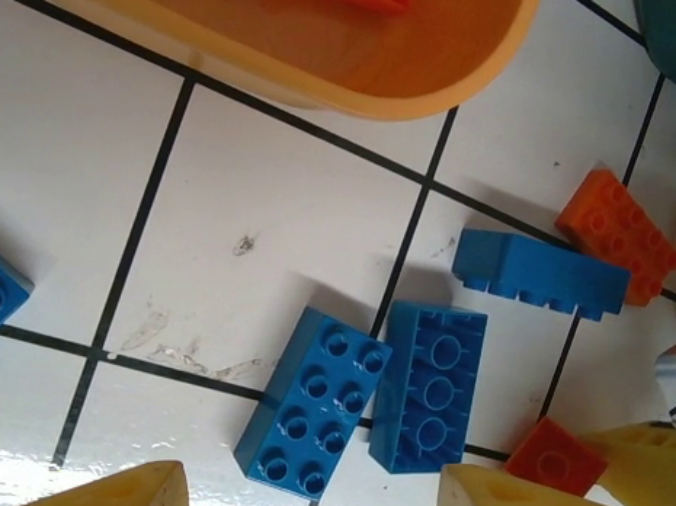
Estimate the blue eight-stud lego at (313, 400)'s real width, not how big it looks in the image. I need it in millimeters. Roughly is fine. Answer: 35
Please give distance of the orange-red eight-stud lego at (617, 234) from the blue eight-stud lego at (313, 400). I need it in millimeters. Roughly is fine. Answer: 159
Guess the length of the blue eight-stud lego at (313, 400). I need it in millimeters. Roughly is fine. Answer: 62
